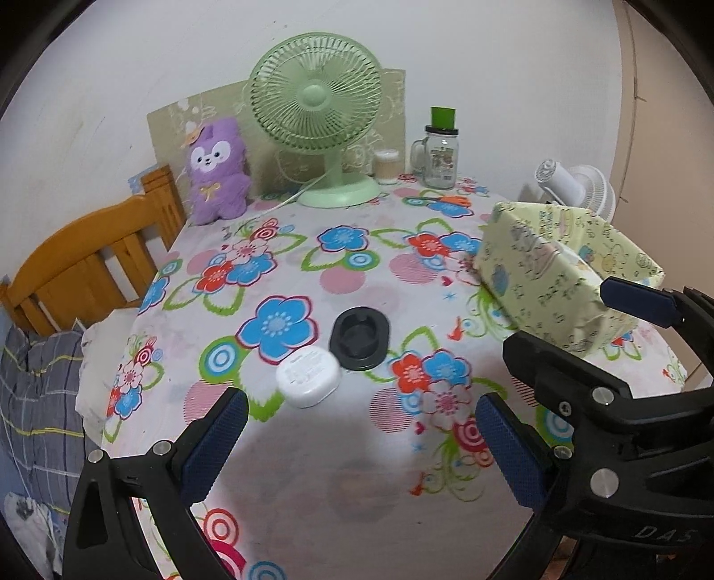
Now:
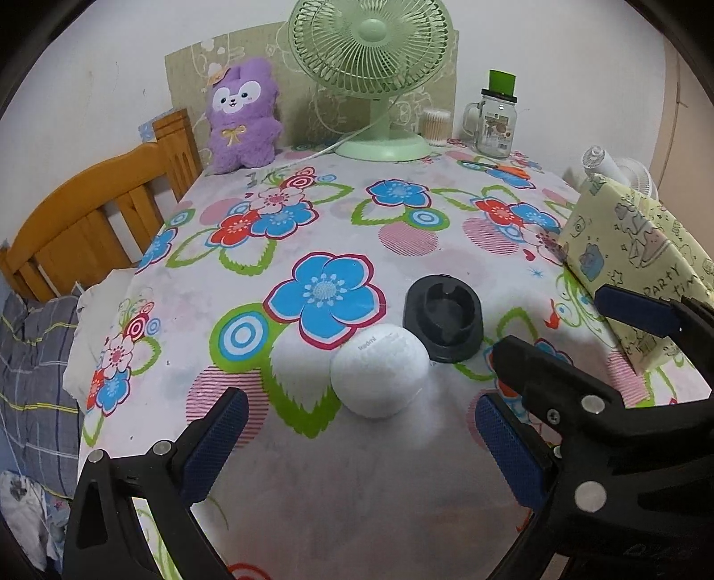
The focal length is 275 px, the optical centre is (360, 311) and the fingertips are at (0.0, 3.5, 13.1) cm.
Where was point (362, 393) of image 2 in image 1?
[293, 392]
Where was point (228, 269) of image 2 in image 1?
[210, 311]
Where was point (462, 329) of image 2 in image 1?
[365, 346]
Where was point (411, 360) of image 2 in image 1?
[323, 369]
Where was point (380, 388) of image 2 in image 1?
[302, 388]
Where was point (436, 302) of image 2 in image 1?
[353, 328]
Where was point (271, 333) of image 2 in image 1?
[240, 356]
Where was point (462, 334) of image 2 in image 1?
[367, 350]
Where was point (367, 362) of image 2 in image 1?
[295, 371]
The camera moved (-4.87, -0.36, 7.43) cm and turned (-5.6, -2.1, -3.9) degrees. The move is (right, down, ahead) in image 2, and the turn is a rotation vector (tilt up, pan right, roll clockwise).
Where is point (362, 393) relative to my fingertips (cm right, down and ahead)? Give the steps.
Same point in image 1: (293, 392)
Lens distortion: too large to triangulate
Estimated depth ≈ 12.9 cm
Right of the camera ≈ 0.1 cm
Down from the camera ≈ 4.0 cm
From the fingertips = (right, down, depth) - fingertips = (0.1, 4.0, 12.9) - (0.0, 3.5, 13.1) = (0.1, 0.5, -0.2) cm
Between the fingers? yes
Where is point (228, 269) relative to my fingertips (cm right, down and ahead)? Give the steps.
Same point in image 1: (210, 311)
Lens distortion: too large to triangulate
Estimated depth ≈ 22.0 cm
Right of the camera ≈ -11.6 cm
Down from the camera ≈ -3.7 cm
From the fingertips = (right, down, depth) - fingertips = (-11.6, -3.7, 22.0) - (0.0, 3.5, 13.1) = (-11.6, -7.2, 8.9) cm
Between the fingers? no
